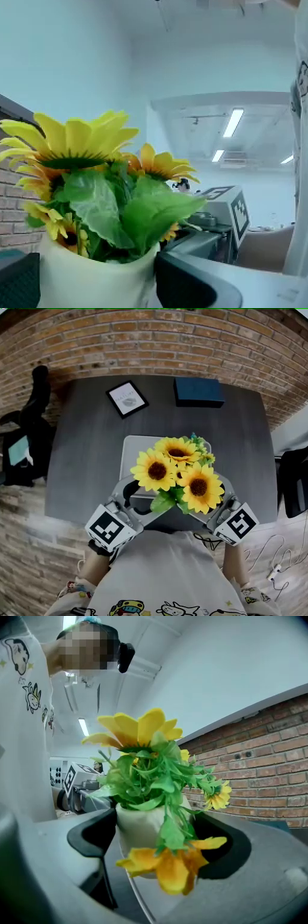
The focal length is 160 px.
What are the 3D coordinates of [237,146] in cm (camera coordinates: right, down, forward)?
(253.5, -26.4, 493.2)

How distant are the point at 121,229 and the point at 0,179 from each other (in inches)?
27.07

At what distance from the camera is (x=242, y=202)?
22.3cm

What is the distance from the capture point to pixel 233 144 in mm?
4811

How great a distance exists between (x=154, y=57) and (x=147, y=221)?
6.768 feet

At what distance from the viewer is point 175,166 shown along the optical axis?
5.07 inches

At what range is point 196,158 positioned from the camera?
5.942 m

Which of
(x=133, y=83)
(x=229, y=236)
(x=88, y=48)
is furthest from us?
(x=133, y=83)

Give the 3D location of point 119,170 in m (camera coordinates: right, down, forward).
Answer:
(-0.023, 0.011, 0.107)

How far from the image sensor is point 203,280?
6.8 centimetres

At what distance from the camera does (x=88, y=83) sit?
0.923 m

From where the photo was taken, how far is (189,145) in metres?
5.005

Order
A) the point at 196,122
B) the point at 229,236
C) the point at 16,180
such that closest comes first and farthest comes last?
the point at 229,236 < the point at 16,180 < the point at 196,122

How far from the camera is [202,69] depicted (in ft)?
5.326

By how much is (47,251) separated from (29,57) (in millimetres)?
775

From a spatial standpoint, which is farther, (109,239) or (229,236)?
(229,236)

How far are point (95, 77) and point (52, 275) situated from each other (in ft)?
3.873

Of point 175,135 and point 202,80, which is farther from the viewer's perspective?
point 175,135

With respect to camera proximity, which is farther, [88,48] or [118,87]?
[118,87]

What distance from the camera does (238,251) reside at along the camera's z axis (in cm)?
18.1

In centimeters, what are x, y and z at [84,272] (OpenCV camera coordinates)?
(-3.4, 6.7, 6.7)

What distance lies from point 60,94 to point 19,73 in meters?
0.237

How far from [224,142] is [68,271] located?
16.759 feet
